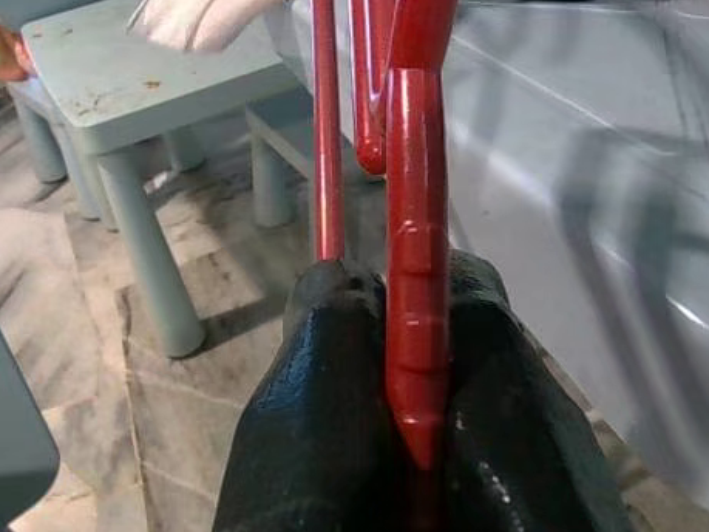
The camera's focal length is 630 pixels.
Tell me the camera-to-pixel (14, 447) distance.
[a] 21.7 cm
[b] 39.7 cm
[b]
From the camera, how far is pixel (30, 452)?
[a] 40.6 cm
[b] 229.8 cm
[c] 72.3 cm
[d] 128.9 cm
[a]
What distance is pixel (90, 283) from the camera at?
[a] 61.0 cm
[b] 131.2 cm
[b]
